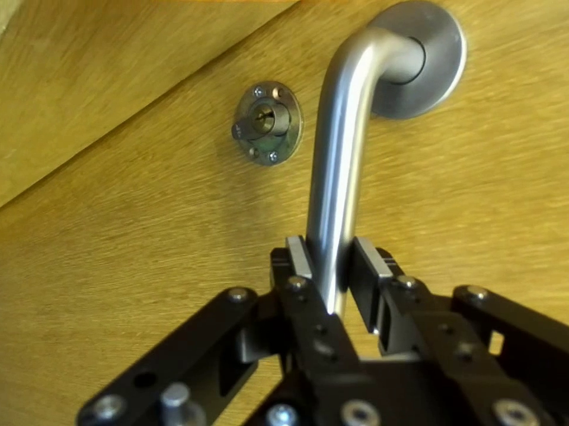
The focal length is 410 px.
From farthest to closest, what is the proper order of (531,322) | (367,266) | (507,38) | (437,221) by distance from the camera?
(437,221)
(507,38)
(367,266)
(531,322)

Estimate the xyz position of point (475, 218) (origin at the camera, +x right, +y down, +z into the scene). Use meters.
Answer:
(0.082, 0.002, 0.184)

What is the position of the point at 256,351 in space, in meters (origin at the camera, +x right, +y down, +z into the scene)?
(-0.008, 0.041, 0.119)

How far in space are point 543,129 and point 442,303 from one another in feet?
0.293

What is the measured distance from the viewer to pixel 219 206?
27.4 centimetres

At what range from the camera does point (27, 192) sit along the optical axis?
0.457 metres

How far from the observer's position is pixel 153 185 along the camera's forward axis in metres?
0.313

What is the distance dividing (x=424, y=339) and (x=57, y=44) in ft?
0.619

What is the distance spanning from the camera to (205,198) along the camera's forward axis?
11.05 inches

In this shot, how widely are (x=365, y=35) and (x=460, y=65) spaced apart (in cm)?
4.8

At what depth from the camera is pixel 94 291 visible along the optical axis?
39.8 centimetres

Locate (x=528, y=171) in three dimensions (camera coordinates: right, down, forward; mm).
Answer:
(96, -16, 171)

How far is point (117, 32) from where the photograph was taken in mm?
181

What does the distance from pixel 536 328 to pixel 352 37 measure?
0.112 m

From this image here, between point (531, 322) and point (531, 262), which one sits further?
point (531, 262)

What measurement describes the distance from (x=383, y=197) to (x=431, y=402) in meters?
0.134

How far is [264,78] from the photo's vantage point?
0.773ft

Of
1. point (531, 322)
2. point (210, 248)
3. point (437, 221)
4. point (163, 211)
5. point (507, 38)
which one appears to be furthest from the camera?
point (163, 211)

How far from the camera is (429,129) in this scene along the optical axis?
18.9 cm

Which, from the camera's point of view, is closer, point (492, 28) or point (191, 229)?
point (492, 28)

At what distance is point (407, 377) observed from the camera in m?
0.089

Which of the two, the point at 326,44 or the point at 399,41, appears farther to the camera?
the point at 326,44

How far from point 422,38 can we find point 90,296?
38.0cm
